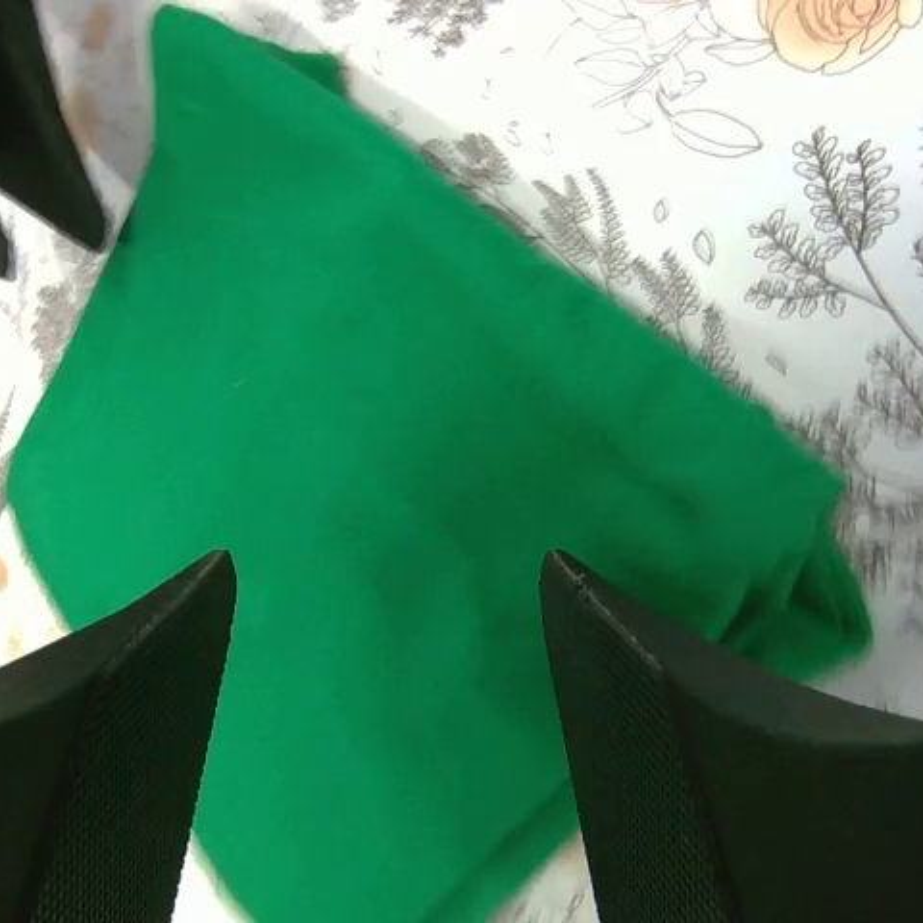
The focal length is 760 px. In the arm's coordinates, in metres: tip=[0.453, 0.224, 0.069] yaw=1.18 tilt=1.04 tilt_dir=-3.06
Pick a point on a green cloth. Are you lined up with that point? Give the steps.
Green cloth: at (325, 375)
Going straight down, the gripper lands at: (495, 549)
Error right in the image ≈ -0.051 m
Error up in the image ≈ 0.046 m
Image right, in the arm's axes = (cos(yaw), sin(yaw)) = (cos(1.18), sin(1.18)) = (0.381, 0.925)
Image up, in the arm's axes = (-sin(yaw), cos(yaw)) = (-0.925, 0.381)
Move = error right × image right + error up × image up = -0.051 × (0.381, 0.925) + 0.046 × (-0.925, 0.381) = (-0.062, -0.030) m
Target = tip + move = (0.453, 0.224) + (-0.062, -0.030) = (0.391, 0.194) m
Length of the move = √((-0.062)² + (-0.030)²) = 0.069 m
Lined up (within 0.02 m)? 0.069 ≥ 0.02, so no
